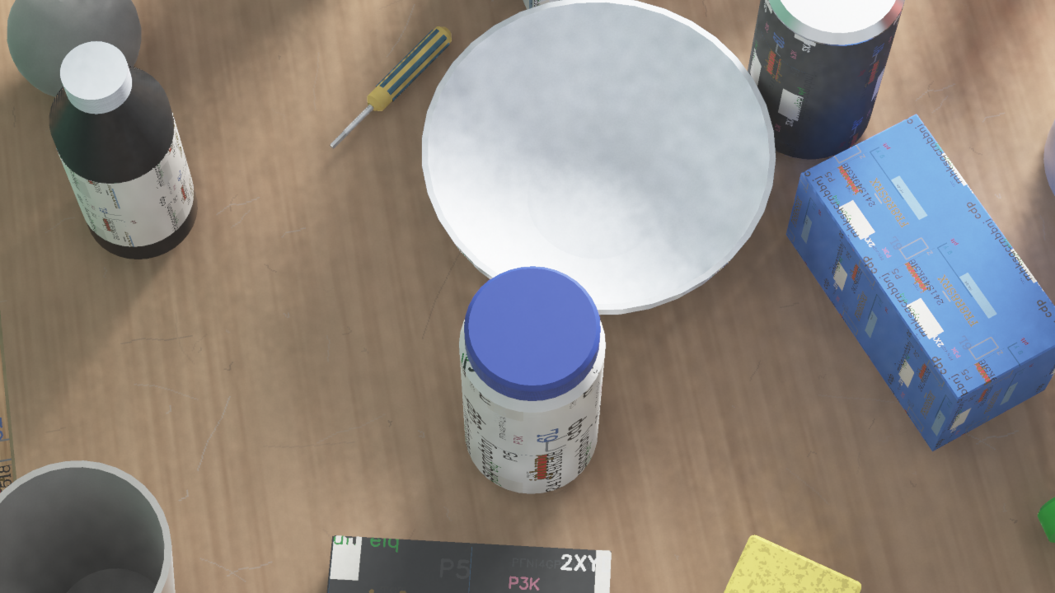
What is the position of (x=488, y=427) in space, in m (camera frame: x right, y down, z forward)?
(-0.017, 0.058, 0.998)

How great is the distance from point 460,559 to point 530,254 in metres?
0.17

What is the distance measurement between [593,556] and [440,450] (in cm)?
10.1

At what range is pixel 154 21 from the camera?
1.17 metres

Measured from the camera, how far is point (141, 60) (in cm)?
116.4

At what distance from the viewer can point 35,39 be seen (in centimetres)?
110.1

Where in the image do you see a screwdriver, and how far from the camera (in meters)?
(402, 75), 1.148 meters

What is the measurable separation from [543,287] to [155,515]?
19.2cm

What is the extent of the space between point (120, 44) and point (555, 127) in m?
0.22

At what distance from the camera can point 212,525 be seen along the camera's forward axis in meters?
1.06

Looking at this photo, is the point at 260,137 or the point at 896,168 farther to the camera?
the point at 260,137

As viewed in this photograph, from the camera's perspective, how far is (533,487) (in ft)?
3.46

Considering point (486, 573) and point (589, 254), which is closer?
point (486, 573)

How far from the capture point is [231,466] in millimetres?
1072

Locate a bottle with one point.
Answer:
(122,153)

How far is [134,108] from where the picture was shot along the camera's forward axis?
3.343 ft

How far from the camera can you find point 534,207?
1.12 meters

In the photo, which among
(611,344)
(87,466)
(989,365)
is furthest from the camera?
(611,344)

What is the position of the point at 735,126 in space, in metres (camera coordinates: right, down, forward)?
(0.103, -0.084, 1.112)
